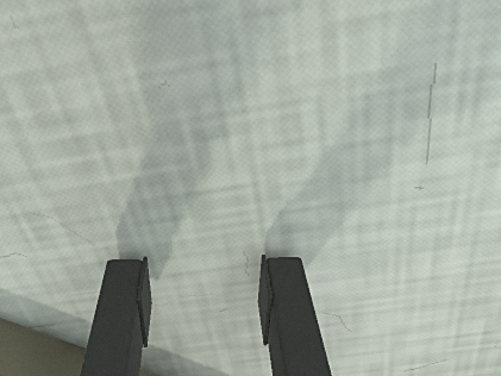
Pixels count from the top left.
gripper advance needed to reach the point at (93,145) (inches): 0.2
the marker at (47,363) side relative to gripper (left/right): left
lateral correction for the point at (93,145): left
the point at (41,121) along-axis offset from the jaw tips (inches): 0.2
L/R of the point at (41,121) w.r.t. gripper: left
